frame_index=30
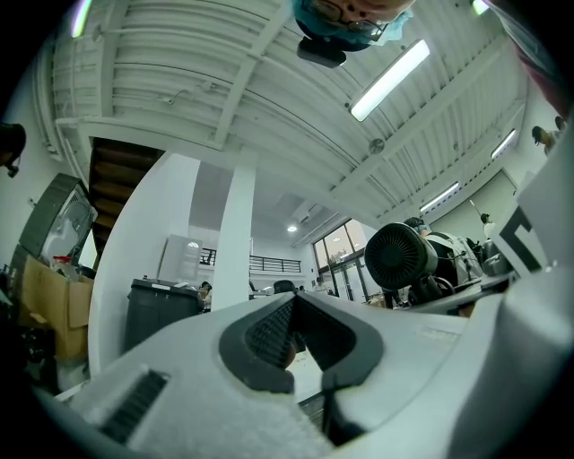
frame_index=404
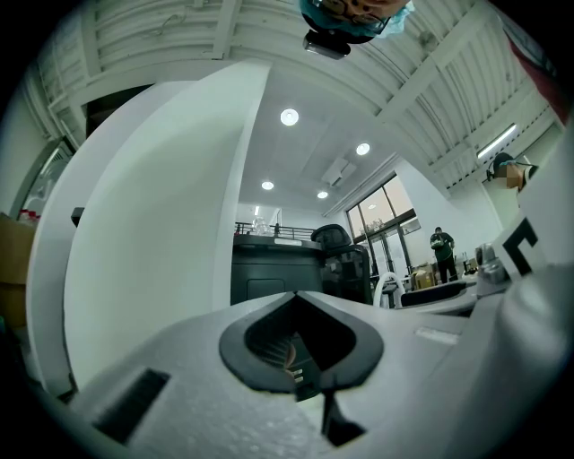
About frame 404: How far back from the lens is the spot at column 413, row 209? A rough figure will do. Roughly 3.6 meters.
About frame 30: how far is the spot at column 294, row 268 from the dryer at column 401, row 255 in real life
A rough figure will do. Just about 7.2 meters.
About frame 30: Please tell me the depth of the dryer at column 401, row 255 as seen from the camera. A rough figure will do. It's about 0.1 meters away.
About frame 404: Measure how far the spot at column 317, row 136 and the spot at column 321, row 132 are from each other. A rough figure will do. It's about 0.2 meters.
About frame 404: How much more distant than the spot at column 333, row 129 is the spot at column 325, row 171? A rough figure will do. Depth difference is 1.5 meters.
